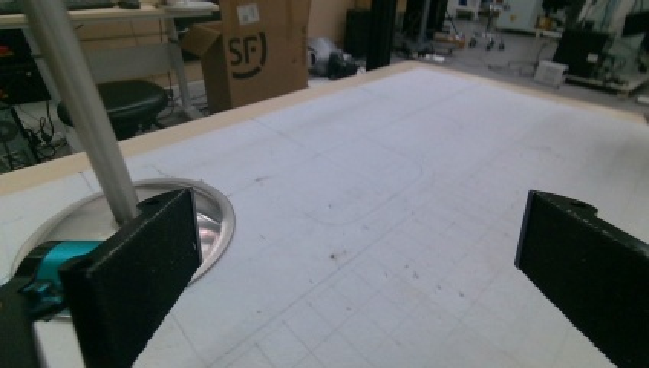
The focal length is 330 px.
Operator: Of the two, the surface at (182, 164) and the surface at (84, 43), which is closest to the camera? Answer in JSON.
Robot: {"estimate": "surface at (182, 164)"}
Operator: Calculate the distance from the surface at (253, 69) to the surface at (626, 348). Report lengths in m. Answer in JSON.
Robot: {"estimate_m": 1.82}
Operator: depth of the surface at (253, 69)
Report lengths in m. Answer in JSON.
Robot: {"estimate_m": 1.72}
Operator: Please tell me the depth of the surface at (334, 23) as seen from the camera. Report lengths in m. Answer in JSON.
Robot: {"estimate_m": 3.26}
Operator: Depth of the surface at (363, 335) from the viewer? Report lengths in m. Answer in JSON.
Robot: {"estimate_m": 0.19}
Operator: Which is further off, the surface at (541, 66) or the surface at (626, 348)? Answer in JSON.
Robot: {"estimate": "surface at (541, 66)"}
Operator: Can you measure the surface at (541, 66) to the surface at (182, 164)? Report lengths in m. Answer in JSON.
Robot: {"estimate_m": 3.29}
